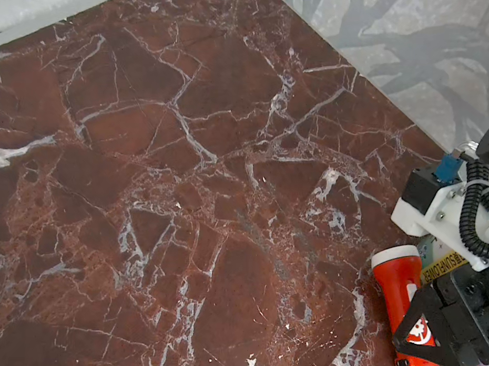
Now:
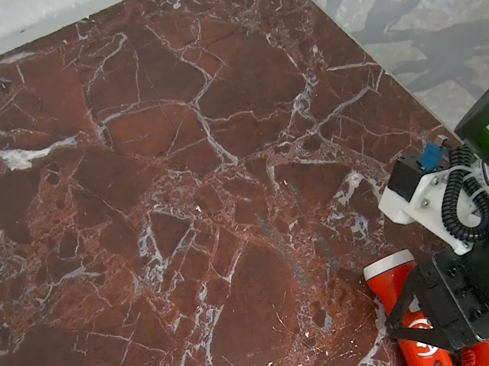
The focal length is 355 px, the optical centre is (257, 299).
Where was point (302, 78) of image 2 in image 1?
[279, 79]
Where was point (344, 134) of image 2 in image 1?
[321, 133]
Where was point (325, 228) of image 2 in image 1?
[303, 223]
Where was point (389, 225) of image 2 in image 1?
[368, 221]
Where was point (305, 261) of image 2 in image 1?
[284, 255]
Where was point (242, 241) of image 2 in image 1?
[222, 237]
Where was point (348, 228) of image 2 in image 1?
[326, 223]
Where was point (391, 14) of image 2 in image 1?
[365, 19]
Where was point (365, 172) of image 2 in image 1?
[342, 169]
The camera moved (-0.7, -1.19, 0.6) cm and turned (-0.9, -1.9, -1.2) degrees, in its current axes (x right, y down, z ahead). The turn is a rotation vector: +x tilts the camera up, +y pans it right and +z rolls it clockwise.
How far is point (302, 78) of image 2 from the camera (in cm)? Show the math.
Same point in image 1: (279, 79)
Lens distortion: small, but non-square pixels can throw off triangulation
Depth by eye ≈ 44.5 cm
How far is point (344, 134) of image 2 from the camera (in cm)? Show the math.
Same point in image 1: (321, 133)
Lens distortion: small, but non-square pixels can throw off triangulation
Depth by eye ≈ 43.3 cm
